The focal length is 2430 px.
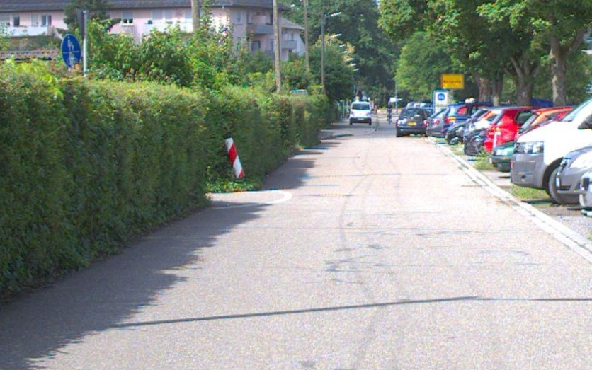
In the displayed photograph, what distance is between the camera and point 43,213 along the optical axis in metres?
18.3

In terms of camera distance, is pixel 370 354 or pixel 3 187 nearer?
pixel 370 354

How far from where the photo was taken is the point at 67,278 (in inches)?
785

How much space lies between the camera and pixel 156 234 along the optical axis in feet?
88.9

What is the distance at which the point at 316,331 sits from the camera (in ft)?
51.4

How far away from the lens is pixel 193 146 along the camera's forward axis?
3069cm

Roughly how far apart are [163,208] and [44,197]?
970 cm

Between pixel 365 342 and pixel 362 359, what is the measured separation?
2.93 ft

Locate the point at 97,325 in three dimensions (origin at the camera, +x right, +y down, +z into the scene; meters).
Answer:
(-1.30, 0.91, 15.94)

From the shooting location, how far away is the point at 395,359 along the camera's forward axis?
549 inches

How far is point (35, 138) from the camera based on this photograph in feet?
56.4

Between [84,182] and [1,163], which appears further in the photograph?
[84,182]

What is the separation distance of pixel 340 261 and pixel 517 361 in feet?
29.7

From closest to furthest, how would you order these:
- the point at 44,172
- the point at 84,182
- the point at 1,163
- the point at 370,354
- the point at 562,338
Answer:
the point at 370,354 → the point at 562,338 → the point at 1,163 → the point at 44,172 → the point at 84,182

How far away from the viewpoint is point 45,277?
1883 cm

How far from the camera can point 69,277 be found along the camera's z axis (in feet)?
64.9

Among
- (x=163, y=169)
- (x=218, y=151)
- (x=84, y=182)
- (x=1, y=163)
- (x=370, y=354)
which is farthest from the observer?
(x=218, y=151)

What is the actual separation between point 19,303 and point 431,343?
3738 mm

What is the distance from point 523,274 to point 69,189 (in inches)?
169

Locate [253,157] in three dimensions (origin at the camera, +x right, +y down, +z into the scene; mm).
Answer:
(-774, -498, 44093)

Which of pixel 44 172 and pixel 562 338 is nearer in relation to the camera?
pixel 562 338

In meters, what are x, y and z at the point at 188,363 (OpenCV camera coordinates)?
(-0.60, 0.99, 13.55)

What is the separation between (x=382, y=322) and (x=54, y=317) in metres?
2.19
